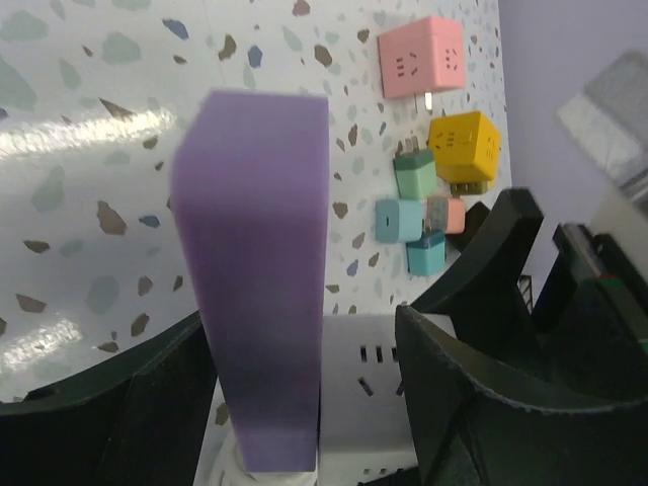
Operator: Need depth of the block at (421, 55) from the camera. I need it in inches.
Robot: 13.6 in
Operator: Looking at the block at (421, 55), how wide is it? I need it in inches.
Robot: 3.1 in
